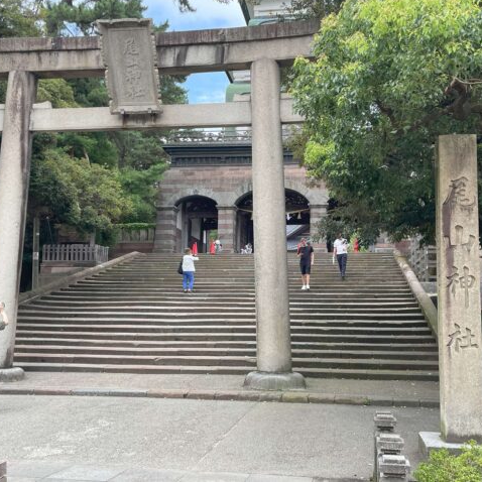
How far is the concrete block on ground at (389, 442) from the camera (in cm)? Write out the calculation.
Edge pixels: (374, 443), (404, 443)
Actual size ~ 23.7 cm
Size in pixels = 404 - 374 = 30 px
Focal length ~ 580 px
Depth = focal length * actual size / size in pixels = 580 * 23.7 / 30 = 458.2 cm
